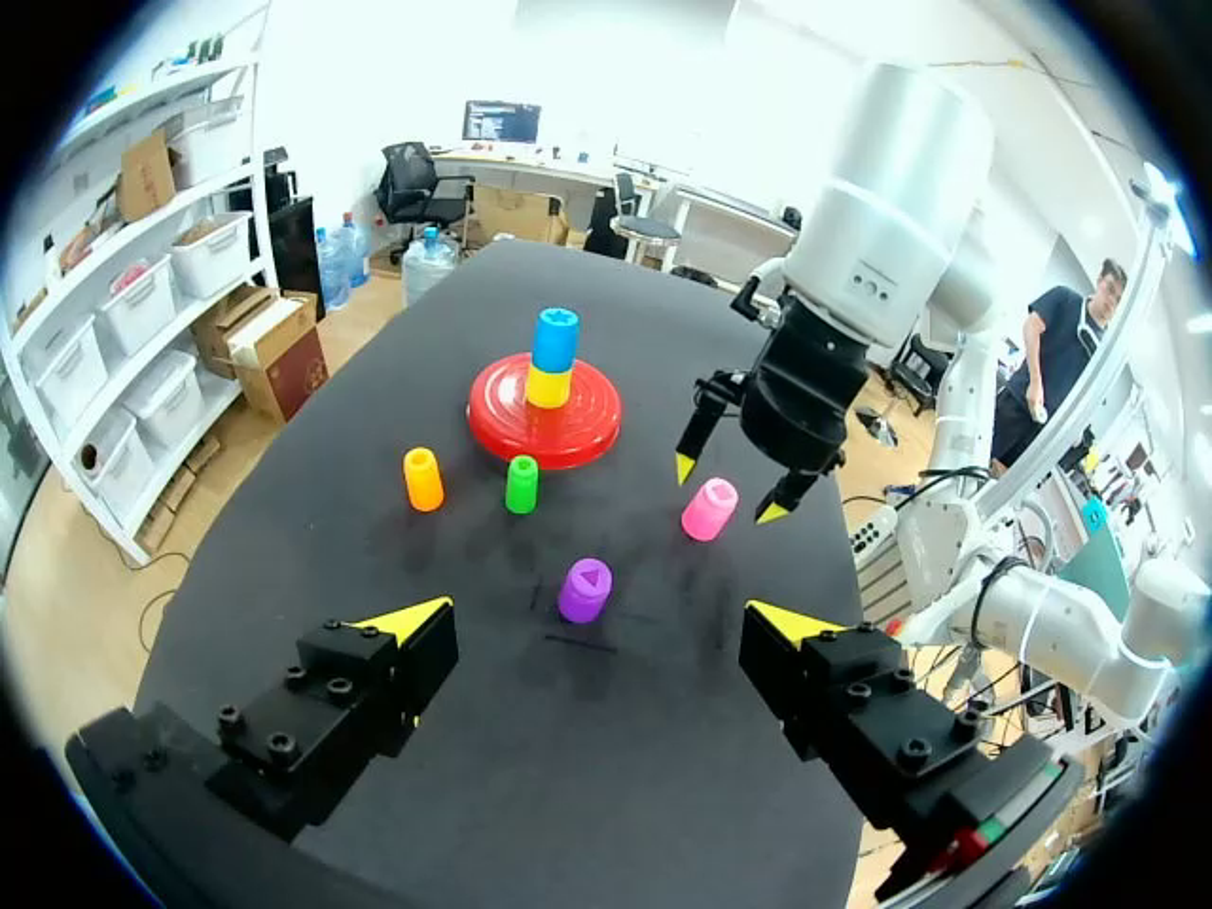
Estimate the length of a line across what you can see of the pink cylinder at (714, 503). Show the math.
True span ~ 6.4 cm
Endpoints: (690, 537), (729, 483)
Apparent span = sqrt((729 - 690)**2 + (537 - 483)**2) = 67 px
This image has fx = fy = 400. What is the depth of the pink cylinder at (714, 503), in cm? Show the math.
Depth = focal length * true span / apparent span = 400 * 6.4 / 67 = 38.2 cm
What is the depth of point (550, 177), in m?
2.240
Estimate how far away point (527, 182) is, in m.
2.273
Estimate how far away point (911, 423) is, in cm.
240.1
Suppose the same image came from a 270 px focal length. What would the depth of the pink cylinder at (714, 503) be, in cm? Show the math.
Depth = focal length * true span / apparent span = 270 * 6.4 / 67 = 25.8 cm
